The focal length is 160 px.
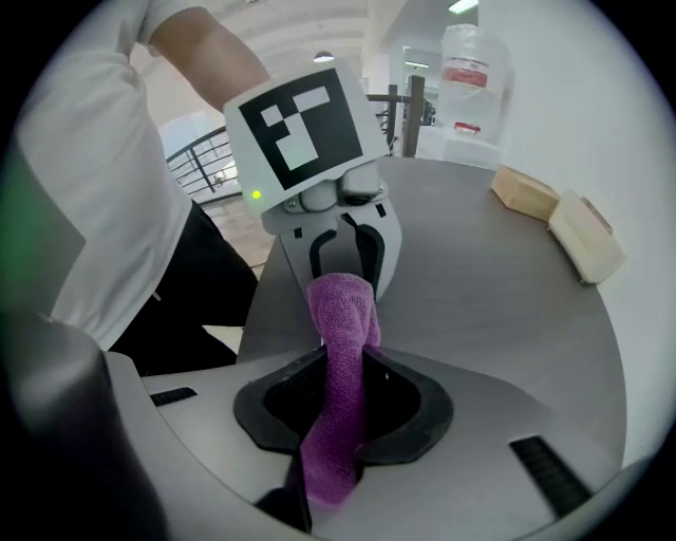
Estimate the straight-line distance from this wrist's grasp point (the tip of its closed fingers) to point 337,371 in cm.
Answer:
2.4

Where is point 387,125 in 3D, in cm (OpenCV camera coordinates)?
(70.2, -236.8, 206.2)

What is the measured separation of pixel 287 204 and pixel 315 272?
6.4cm

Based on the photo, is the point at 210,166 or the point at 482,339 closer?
the point at 482,339

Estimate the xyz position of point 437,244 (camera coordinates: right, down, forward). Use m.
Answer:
(0.154, -0.039, 0.240)

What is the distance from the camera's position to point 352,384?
7.9 cm

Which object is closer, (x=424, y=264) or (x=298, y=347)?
(x=298, y=347)

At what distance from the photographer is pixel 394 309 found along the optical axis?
0.604ft

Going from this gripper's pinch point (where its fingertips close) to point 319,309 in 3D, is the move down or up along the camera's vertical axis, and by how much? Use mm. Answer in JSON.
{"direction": "up", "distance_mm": 23}

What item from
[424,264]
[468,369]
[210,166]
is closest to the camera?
[468,369]

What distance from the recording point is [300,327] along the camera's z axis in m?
0.179

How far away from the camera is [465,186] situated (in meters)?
0.362

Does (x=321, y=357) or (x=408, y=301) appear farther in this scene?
(x=408, y=301)

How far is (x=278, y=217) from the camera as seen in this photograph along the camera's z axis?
0.378 ft

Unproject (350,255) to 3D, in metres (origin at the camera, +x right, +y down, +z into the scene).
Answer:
(0.008, -0.020, 0.240)

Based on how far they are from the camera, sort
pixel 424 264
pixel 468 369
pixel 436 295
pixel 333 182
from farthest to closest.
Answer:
pixel 424 264, pixel 436 295, pixel 468 369, pixel 333 182

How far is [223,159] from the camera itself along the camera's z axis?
7.658 ft

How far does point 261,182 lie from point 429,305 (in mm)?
206

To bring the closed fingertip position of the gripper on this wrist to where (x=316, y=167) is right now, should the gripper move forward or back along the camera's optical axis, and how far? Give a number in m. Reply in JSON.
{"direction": "back", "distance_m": 0.028}

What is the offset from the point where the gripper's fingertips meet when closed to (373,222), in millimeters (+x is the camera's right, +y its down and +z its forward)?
(32, -93, 27)

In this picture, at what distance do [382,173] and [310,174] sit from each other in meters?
0.418

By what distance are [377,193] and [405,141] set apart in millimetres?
2266

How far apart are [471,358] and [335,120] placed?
0.799 feet

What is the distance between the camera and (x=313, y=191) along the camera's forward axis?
0.338 ft

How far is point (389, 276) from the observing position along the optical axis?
160 mm

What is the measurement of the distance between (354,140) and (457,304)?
21.1cm

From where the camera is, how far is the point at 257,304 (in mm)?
199
